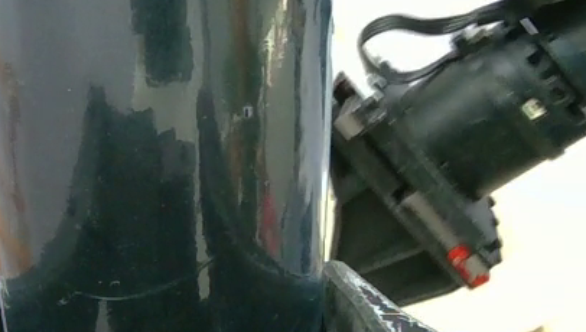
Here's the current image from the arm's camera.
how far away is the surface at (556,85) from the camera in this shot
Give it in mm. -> Its depth is about 237 mm.
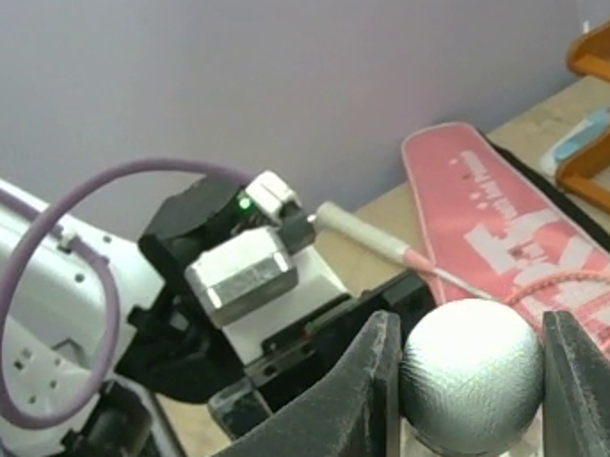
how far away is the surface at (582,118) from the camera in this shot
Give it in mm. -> Its depth is about 966 mm.
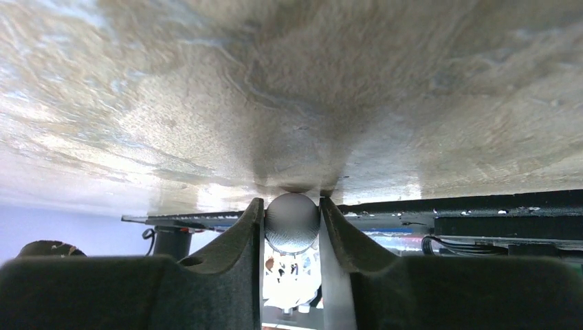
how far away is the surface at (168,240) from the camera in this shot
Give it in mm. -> Its depth is about 536 mm.
